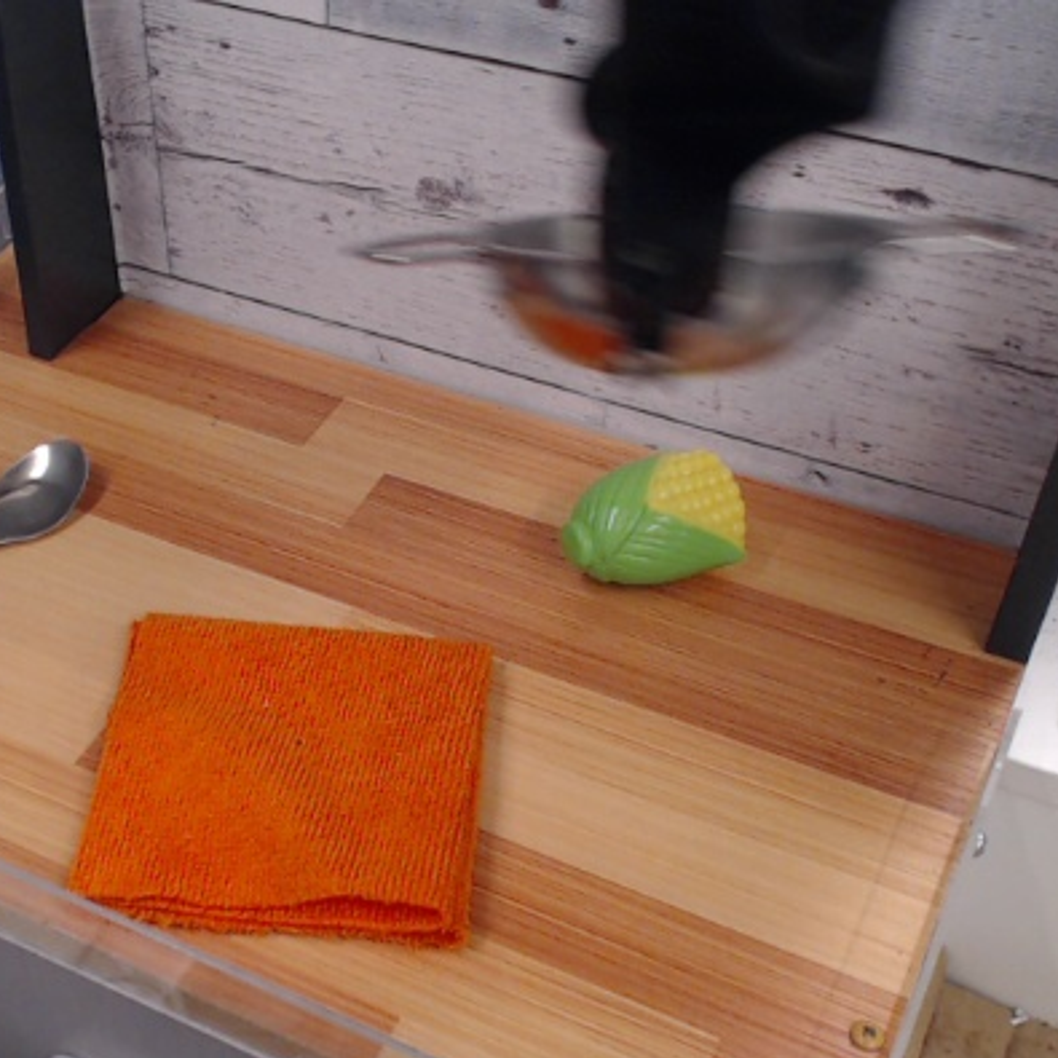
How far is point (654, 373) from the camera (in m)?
0.288
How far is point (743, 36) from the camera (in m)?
0.260
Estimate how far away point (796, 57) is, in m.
0.262
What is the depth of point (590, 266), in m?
0.311
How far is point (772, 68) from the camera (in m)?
0.265
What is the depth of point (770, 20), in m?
0.256
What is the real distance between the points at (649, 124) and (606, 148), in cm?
0.9
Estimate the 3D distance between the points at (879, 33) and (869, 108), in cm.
1.8
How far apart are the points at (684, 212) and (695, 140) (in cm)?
1.5
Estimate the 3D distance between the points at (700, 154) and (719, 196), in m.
0.009
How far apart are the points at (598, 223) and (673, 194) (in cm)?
2.9
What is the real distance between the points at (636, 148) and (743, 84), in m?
0.020
